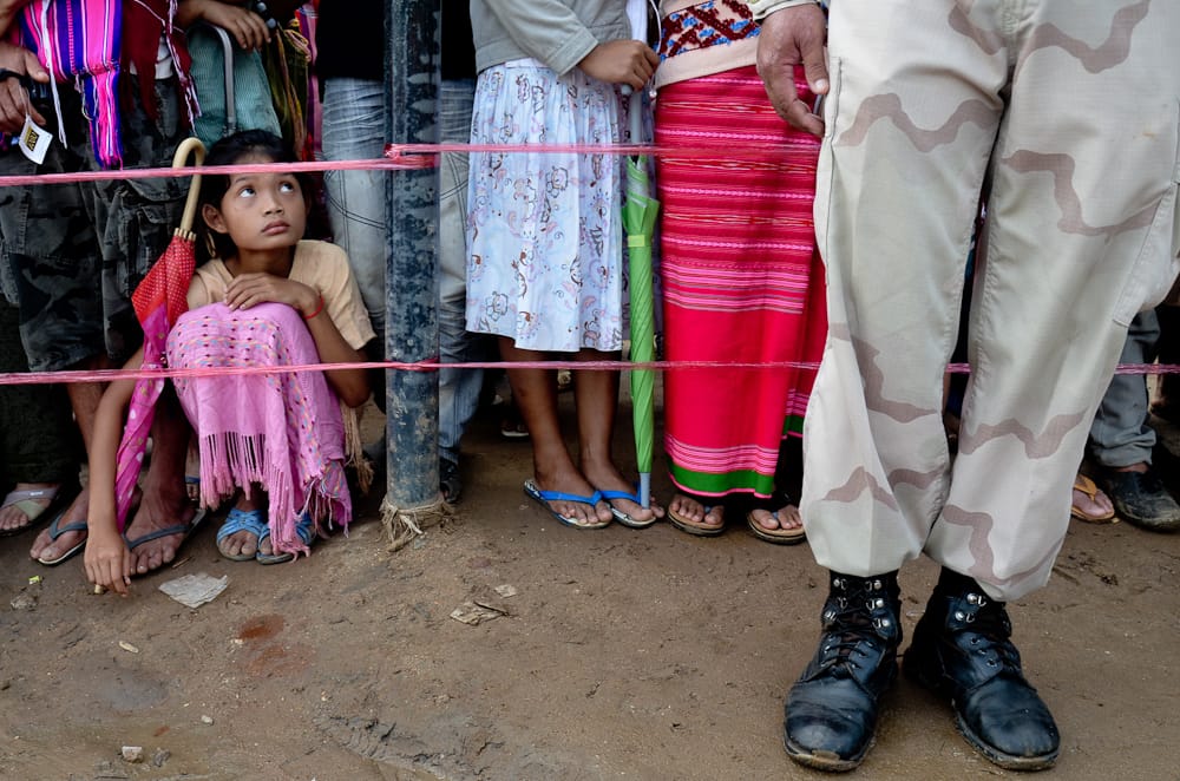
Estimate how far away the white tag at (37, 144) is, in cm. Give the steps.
Endpoints: (29, 116), (39, 165)
Actual size ≈ 11.1 cm
Apparent size = sqrt((39 - 29)^2 + (165 - 116)^2) = 50 px
Focal length ≈ 980 px
Distance = focal length * actual size / apparent size = 980 * 11.1 / 50 = 217.6 cm
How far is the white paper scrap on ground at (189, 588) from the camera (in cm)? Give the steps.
Endpoints: (167, 595), (228, 577)
Actual size ≈ 14.1 cm
Apparent size = sqrt((228 - 167)^2 + (595 - 577)^2) = 64 px
Distance = focal length * actual size / apparent size = 980 * 14.1 / 64 = 215.9 cm
